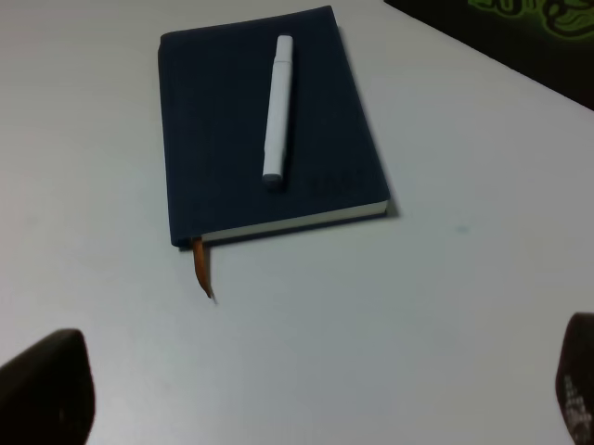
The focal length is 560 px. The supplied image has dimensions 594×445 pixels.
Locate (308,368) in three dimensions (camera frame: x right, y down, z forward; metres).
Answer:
(0.008, 0.093, 0.351)

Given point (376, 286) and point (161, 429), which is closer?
point (161, 429)

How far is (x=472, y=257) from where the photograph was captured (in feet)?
1.271

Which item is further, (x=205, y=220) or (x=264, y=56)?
(x=264, y=56)

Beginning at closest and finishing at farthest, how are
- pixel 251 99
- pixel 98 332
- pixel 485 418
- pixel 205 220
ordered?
1. pixel 485 418
2. pixel 98 332
3. pixel 205 220
4. pixel 251 99

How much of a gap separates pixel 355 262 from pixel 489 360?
104 mm

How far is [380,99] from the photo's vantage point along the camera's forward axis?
0.468 metres

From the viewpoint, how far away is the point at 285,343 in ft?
1.181

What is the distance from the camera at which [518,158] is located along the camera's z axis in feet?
1.410

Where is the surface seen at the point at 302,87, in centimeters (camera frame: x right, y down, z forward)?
(0.5, -10.7, 45.7)

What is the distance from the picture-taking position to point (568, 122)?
446 millimetres

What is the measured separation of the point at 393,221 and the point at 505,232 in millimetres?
77

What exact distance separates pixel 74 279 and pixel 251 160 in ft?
0.490

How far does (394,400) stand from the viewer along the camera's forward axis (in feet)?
1.112

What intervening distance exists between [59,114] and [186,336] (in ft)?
0.762

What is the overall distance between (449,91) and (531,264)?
0.541ft

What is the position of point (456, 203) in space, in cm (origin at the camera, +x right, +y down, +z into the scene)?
(11.6, -1.1, 41.1)

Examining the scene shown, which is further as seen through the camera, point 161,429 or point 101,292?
point 101,292

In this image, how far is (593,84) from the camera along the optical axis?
0.459 metres

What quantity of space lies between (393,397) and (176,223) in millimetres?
185

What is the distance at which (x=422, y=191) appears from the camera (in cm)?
41.8

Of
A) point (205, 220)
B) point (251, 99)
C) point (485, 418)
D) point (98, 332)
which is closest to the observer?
point (485, 418)

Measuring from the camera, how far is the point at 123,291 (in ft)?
1.262
